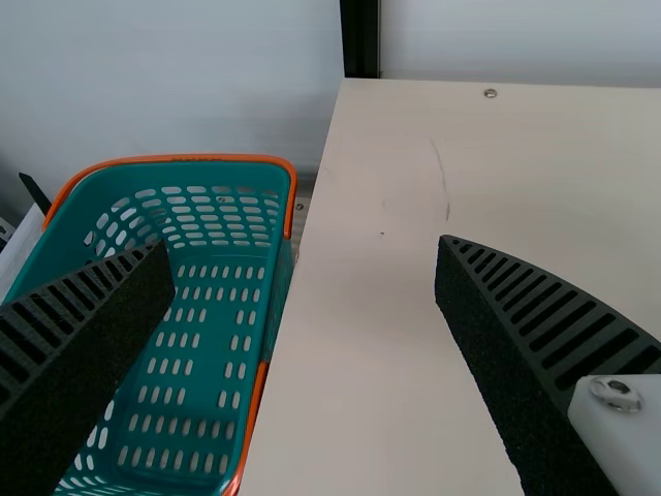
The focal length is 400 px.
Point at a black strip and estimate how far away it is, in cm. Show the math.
Location: (354, 45)
Edge pixels: (342, 39), (379, 39)
Apparent size = 379 - 342 = 37 px
Real size ≈ 4.4 cm
Distance from the camera = focal length * real size / apparent size = 400 * 4.4 / 37 = 47.6 cm
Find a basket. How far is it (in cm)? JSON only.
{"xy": [172, 433], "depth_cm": 44.0}
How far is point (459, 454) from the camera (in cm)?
28.5
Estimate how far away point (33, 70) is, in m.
0.58
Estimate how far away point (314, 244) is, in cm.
38.8
